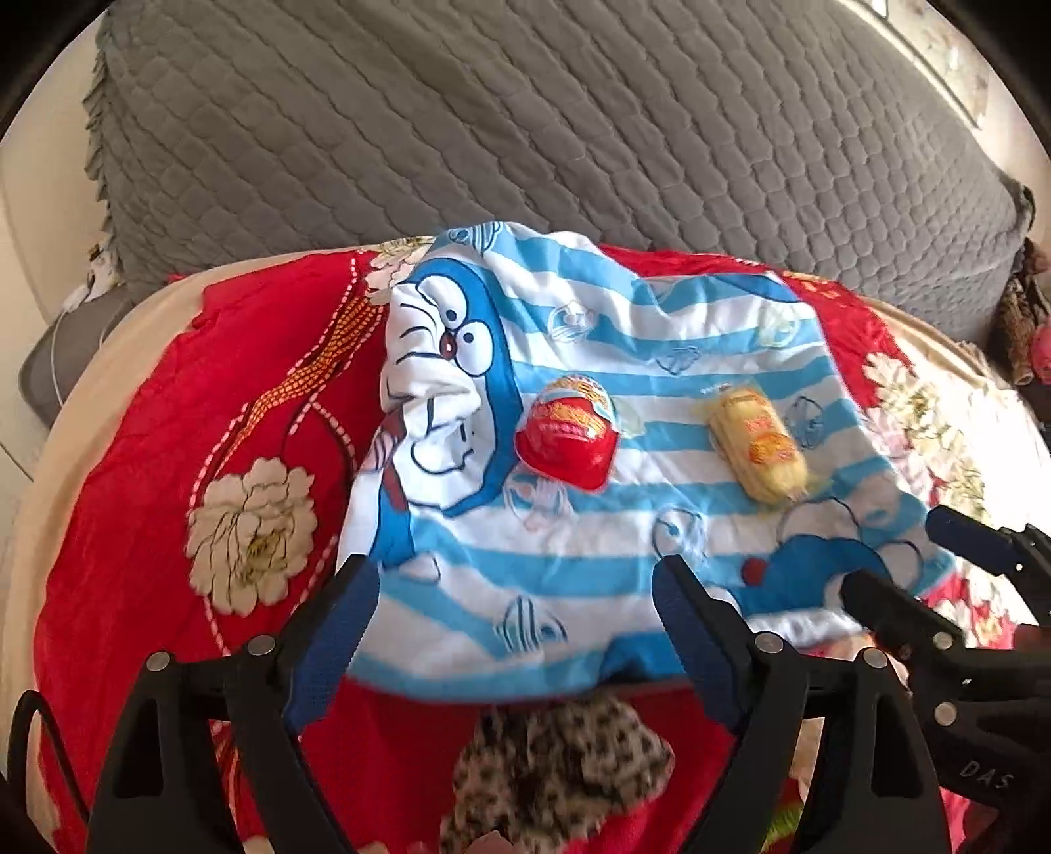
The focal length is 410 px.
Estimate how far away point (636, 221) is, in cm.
43.2
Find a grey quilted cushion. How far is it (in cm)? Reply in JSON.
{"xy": [527, 131], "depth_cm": 34.9}
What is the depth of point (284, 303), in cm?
29.2
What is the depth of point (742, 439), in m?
0.213
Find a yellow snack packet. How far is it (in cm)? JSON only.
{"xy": [760, 442], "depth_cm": 20.7}
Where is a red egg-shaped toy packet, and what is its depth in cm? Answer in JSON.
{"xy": [569, 437], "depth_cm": 19.1}
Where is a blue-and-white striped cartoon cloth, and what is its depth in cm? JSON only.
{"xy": [591, 557], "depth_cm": 19.7}
